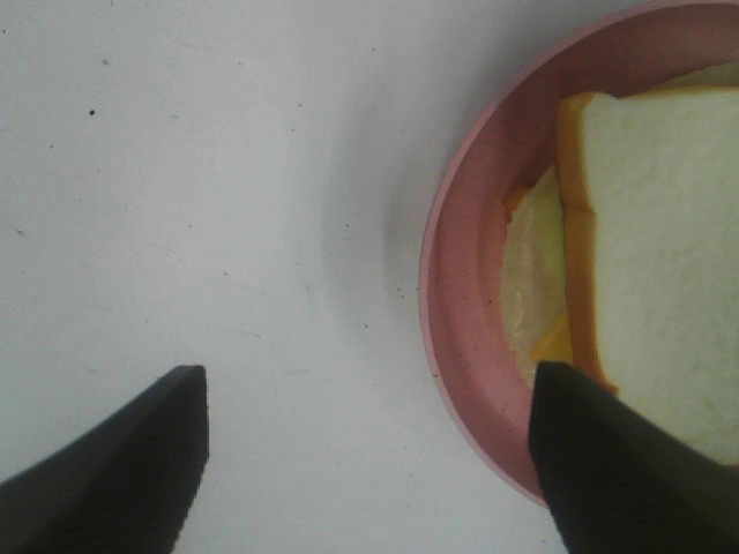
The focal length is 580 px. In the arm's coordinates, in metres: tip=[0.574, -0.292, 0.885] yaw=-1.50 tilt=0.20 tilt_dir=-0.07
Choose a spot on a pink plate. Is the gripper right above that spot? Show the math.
Pink plate: pixel (650, 43)
Going straight down, the gripper lands at: (353, 280)
Offset right in the picture ≈ 0.109 m
Offset up in the picture ≈ 0.094 m
Picture right, in the arm's axes = (cos(yaw), sin(yaw)) = (cos(-1.50), sin(-1.50)) = (0.071, -0.997)
Picture up, in the arm's axes = (-sin(yaw), cos(yaw)) = (0.997, 0.071)
Move = offset right × picture right + offset up × picture up = 0.109 × (0.071, -0.997) + 0.094 × (0.997, 0.071) = (0.101, -0.102) m
New position = tip + move = (0.574, -0.292) + (0.101, -0.102) = (0.675, -0.394) m
Distance to move = √(0.101² + (-0.102)²) = 0.144 m
Lined up (within 0.02 m)? 0.144 ≥ 0.02, so no
